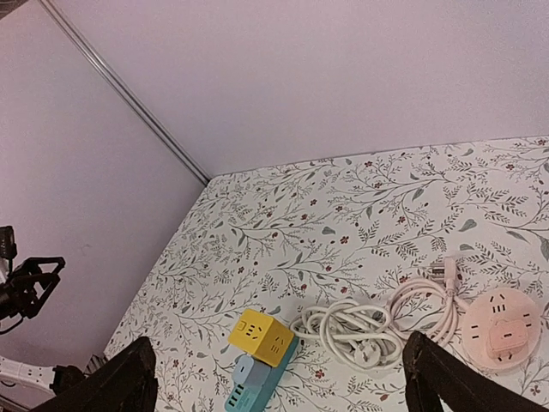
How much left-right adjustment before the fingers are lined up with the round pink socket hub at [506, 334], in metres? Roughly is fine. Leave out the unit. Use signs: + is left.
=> -0.23
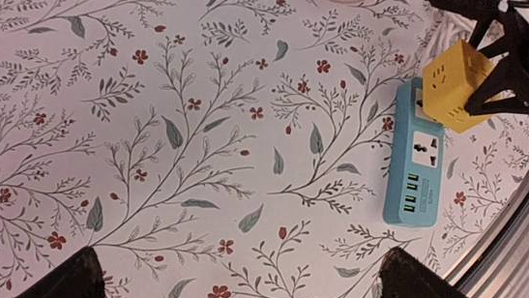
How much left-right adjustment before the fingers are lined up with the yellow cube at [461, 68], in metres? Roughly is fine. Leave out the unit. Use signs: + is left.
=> -0.19
